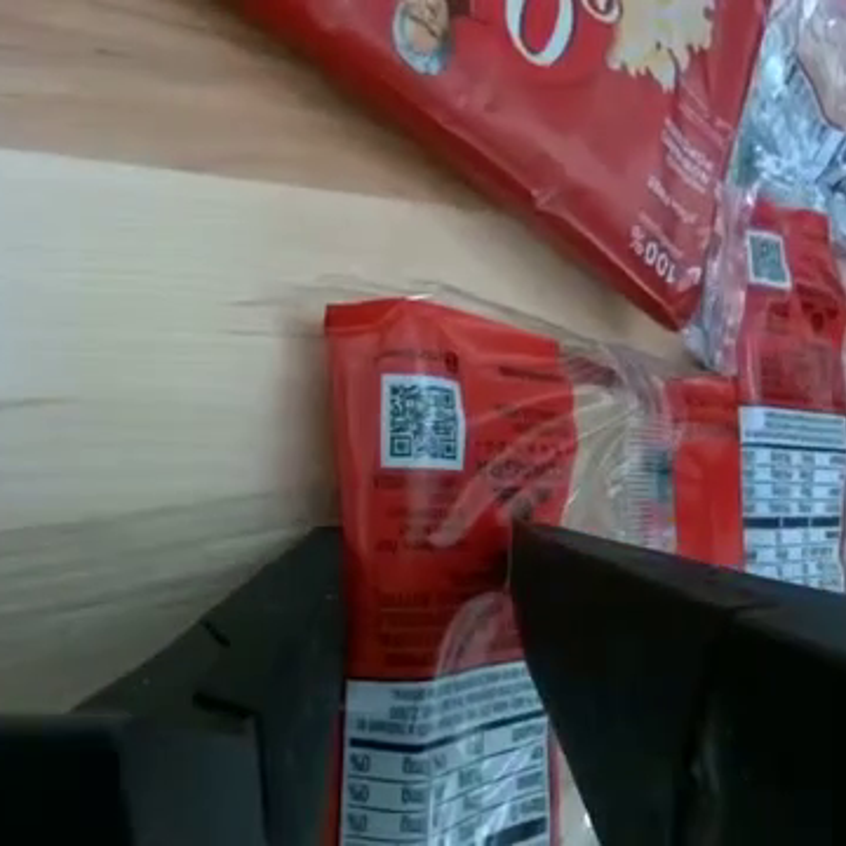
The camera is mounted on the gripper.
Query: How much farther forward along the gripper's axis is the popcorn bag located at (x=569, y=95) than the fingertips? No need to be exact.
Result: Something like 4 centimetres.
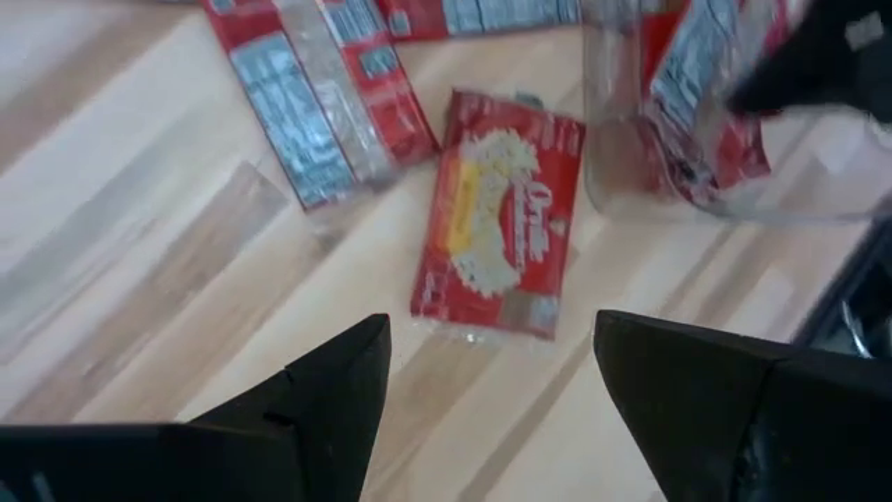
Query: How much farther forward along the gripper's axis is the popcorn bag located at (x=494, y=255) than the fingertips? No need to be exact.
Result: Something like 21 centimetres.
